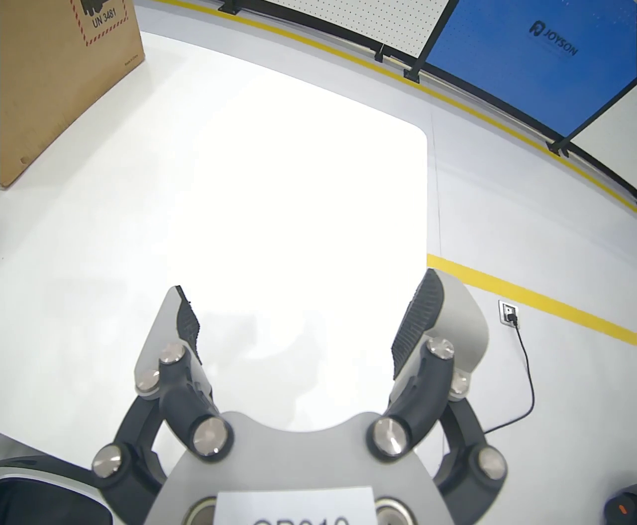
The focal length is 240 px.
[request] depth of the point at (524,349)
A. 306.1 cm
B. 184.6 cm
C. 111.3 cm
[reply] C. 111.3 cm
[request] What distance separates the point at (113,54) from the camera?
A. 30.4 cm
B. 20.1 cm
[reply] A. 30.4 cm
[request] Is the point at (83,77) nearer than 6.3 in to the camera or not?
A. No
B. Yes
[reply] A. No
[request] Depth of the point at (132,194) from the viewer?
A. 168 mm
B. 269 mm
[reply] B. 269 mm
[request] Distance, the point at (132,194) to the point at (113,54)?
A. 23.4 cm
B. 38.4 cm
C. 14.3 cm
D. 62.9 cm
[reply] A. 23.4 cm
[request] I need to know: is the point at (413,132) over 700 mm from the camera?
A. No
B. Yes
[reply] A. No
